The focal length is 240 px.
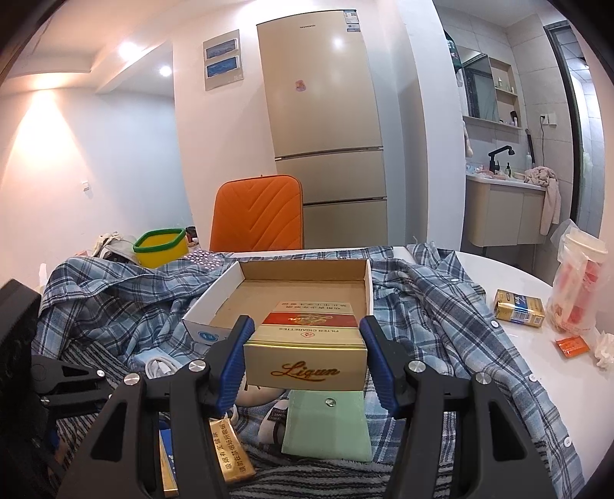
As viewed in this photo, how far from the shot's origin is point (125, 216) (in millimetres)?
2175

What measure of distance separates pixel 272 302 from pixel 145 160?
10.347ft

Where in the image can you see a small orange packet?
(571,345)

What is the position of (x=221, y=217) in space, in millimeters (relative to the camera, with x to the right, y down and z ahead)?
(-279, -137, 730)

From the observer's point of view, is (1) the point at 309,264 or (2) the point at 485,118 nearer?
(1) the point at 309,264

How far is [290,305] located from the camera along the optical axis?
157mm

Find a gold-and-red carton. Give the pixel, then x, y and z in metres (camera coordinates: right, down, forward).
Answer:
(304, 345), at (-0.001, 0.037, 0.095)

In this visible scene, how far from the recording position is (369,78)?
84.8 centimetres

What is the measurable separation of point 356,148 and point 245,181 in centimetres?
61.1

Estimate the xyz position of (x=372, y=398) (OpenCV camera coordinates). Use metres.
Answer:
(0.065, 0.138, 0.198)

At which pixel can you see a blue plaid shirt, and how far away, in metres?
[114, 299], 0.299 metres

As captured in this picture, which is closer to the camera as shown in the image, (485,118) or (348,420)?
(348,420)

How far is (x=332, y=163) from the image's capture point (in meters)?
1.057

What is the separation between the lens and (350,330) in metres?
0.112

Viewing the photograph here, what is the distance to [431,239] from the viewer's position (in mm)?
1217

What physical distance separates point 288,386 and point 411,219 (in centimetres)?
159.9

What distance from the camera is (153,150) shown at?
8.021 ft

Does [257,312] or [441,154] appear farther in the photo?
[441,154]

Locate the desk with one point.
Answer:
(510, 280)

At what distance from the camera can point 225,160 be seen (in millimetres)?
1600

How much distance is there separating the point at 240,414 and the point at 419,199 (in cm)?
142.3

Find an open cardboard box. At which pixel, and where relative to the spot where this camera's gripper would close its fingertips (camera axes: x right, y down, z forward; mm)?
(302, 291), offset (-8, 18, 266)
